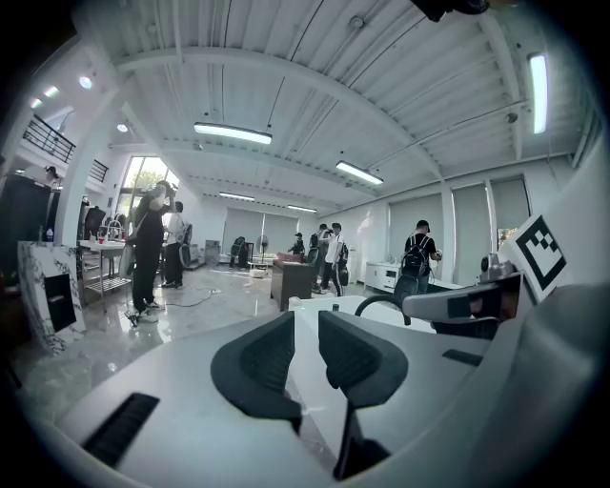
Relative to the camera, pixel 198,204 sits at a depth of 6.17m.
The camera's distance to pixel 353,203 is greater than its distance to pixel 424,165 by 4.06m.
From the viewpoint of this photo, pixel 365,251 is 7.04m away.
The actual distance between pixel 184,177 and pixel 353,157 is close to 6.73m.
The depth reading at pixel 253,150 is 3.72m.
